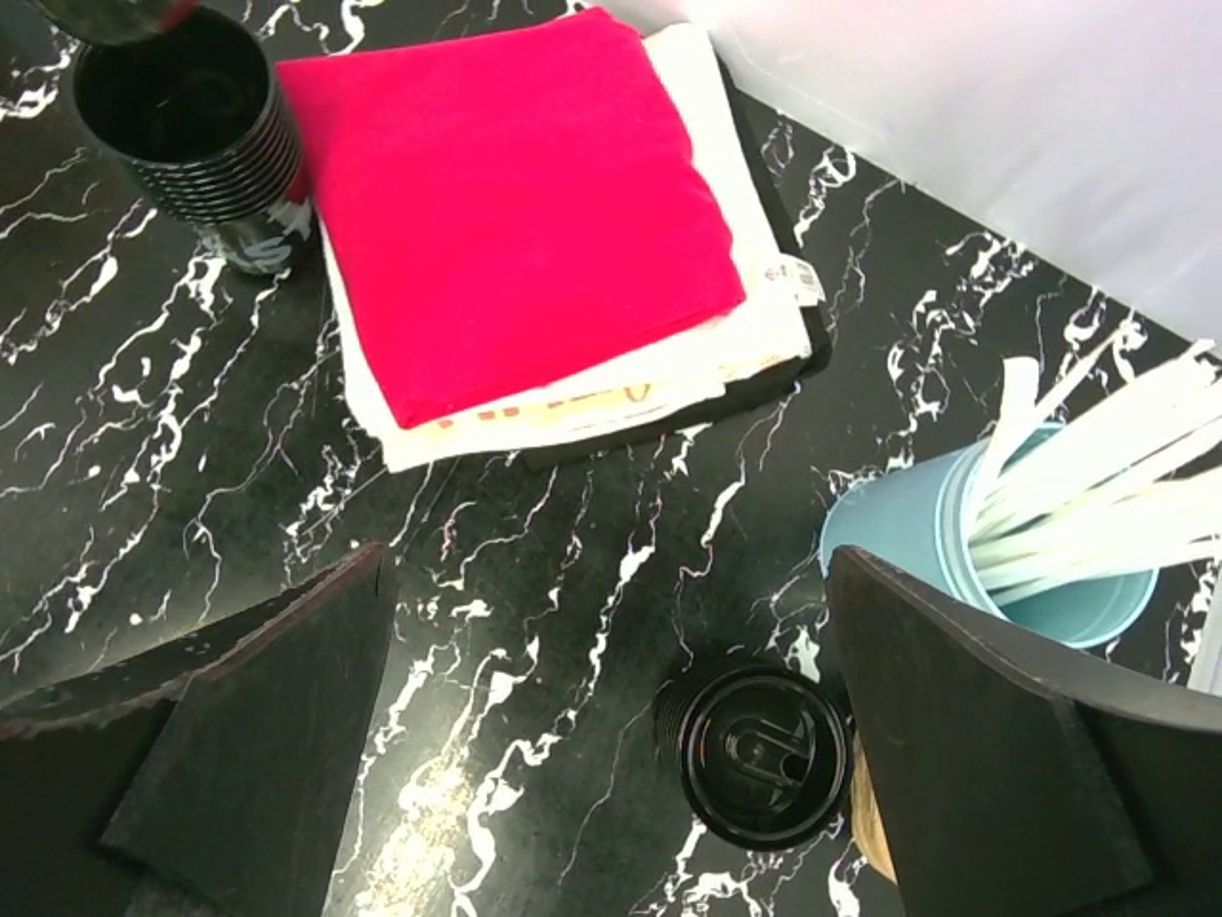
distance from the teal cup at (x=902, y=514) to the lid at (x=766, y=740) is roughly 13.8 cm
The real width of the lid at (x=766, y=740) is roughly 8.6 cm.
